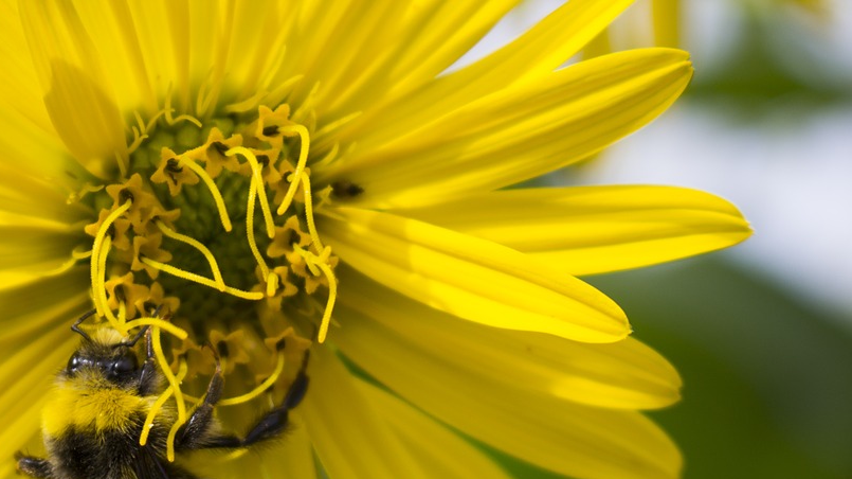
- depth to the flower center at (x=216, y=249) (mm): 147
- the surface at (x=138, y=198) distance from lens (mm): 144
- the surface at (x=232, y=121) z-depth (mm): 145
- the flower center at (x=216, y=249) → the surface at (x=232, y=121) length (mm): 8
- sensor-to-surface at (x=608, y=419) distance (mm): 143
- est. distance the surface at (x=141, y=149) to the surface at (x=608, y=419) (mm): 34
